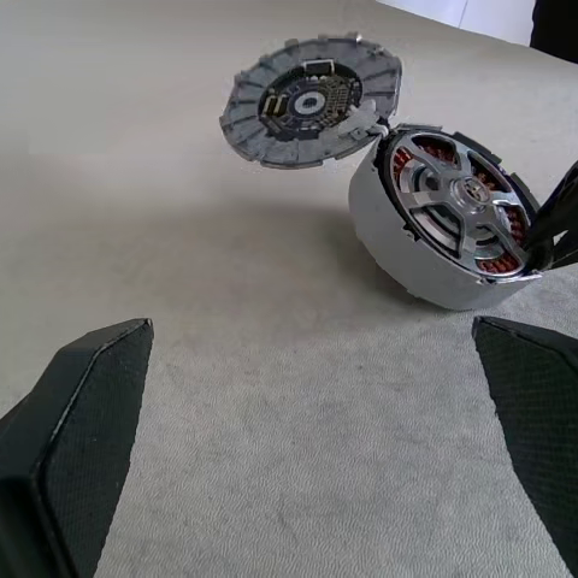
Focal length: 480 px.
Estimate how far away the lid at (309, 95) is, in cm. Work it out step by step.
True size ≈ 5.4 cm
Endpoints: (306, 41), (315, 164)
Size in the image = √((315 - 306)² + (164 - 41)²) = 123 px
Distance = focal length · true size / size in the image = 480 · 5.4 / 123 = 21.1 cm
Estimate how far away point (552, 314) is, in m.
0.23
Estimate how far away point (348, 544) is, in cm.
14.3
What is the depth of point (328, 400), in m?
0.18
